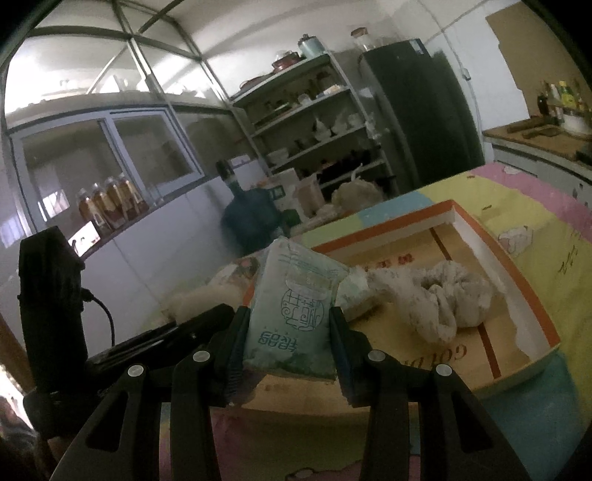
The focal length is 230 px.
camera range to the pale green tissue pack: 0.113 metres
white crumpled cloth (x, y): (x=440, y=296)
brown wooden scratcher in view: NO
